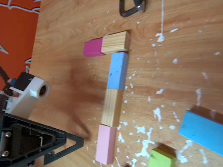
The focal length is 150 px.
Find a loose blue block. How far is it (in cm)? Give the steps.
Position in the image: (211, 137)
Opposite edges: (205, 147), (215, 122)
Apparent size = √((215 − 205)² + (147 − 122)²) = 27 px
Actual size ≈ 2.8 cm
Depth = focal length × actual size ÷ apparent size = 150 × 2.8 ÷ 27 = 15.6 cm
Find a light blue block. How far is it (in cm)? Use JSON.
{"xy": [118, 71], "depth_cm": 25.9}
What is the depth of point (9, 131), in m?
0.20
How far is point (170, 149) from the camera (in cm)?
20.2
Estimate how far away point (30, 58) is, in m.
0.63
